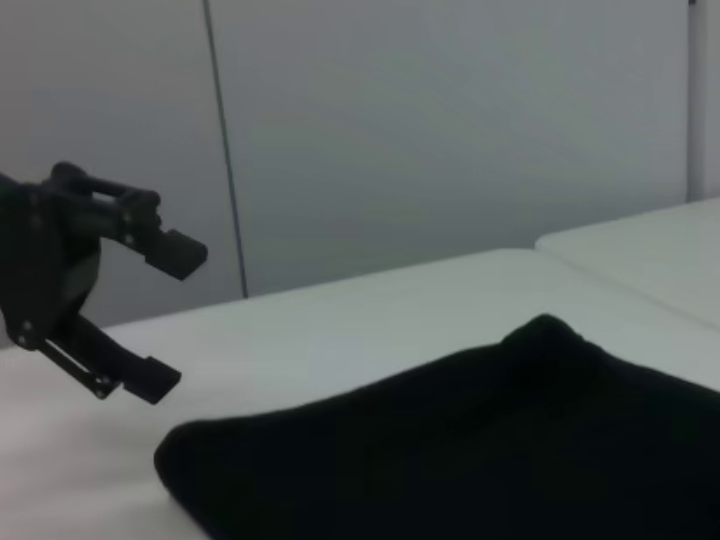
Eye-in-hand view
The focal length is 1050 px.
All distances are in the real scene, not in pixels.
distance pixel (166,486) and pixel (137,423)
9.4 cm.
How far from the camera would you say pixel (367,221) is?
85.5 cm.
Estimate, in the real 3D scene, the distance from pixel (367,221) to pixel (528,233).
14.5 cm.
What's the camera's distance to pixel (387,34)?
81.1 cm.
